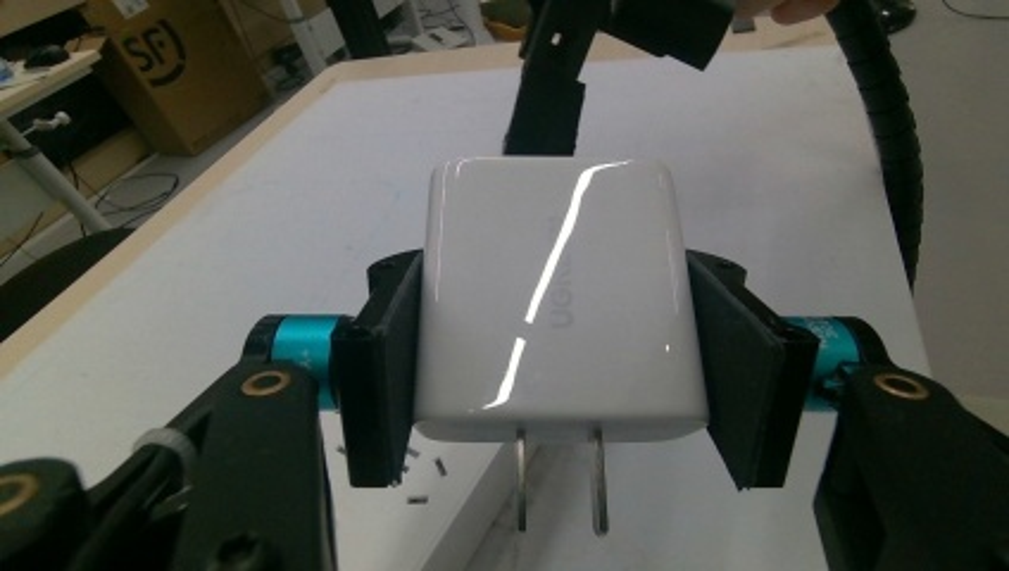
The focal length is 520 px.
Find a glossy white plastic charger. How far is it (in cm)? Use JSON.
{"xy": [562, 358], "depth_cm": 9.0}
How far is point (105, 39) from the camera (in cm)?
214.9
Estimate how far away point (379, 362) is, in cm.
7.5
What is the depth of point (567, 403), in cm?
8.7
